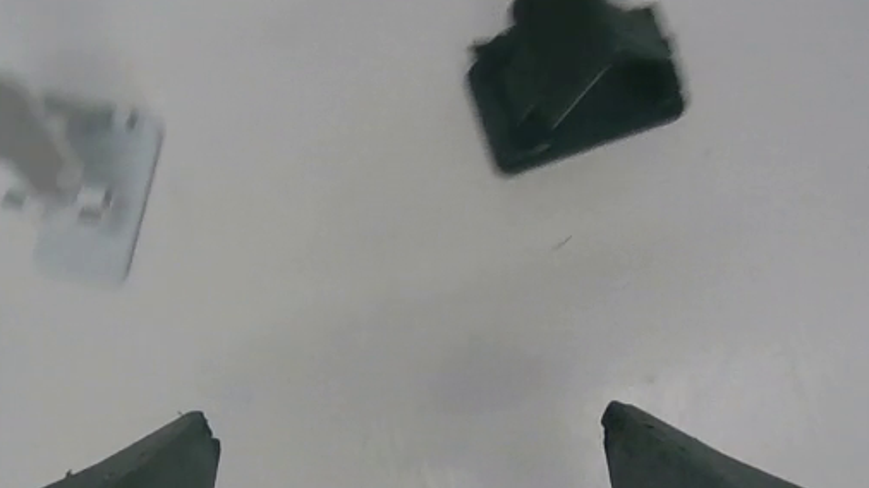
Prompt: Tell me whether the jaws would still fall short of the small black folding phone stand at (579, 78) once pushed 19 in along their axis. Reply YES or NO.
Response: NO

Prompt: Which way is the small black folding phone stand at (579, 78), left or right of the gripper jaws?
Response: right

